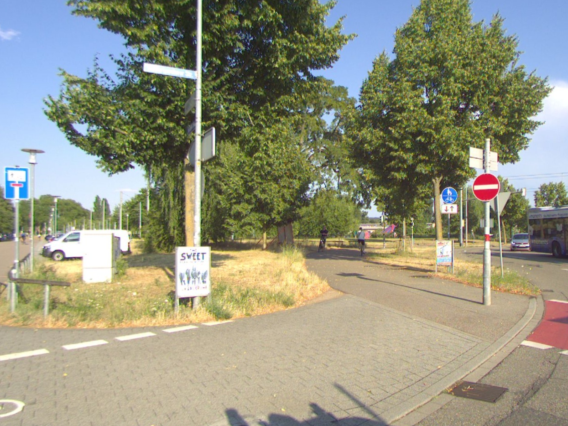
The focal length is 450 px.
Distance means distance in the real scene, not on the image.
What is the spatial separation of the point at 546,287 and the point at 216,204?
822 inches

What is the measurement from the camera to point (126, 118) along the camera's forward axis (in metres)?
11.2

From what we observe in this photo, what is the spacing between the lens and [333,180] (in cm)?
4157

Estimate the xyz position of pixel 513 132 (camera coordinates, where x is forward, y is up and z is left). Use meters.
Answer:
(17.16, 3.03, -9.01)

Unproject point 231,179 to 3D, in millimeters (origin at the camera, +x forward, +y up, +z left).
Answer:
(28480, 1964, 3142)

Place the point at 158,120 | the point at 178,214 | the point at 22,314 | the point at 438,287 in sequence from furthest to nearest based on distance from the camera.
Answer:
the point at 178,214 → the point at 438,287 → the point at 158,120 → the point at 22,314

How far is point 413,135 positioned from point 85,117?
1286 centimetres

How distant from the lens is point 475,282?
42.3 ft

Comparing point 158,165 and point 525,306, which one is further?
point 158,165

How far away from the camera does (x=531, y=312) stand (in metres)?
8.30

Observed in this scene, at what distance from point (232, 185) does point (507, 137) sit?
636 inches

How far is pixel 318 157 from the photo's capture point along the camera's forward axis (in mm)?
36894

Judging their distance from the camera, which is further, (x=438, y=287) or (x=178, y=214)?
(x=178, y=214)

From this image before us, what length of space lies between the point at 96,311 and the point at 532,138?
1673 centimetres

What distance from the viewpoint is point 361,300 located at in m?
9.85

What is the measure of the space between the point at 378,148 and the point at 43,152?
13502 mm

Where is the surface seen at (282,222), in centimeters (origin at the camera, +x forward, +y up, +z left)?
(2975, -62, 8)

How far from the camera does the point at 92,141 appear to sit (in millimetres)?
11619

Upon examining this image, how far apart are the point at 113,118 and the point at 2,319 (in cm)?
474

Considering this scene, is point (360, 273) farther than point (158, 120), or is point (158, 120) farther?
point (360, 273)

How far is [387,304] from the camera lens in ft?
30.4

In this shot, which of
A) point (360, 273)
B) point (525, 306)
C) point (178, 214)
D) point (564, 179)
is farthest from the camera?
point (564, 179)

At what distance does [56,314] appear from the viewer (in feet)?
27.1
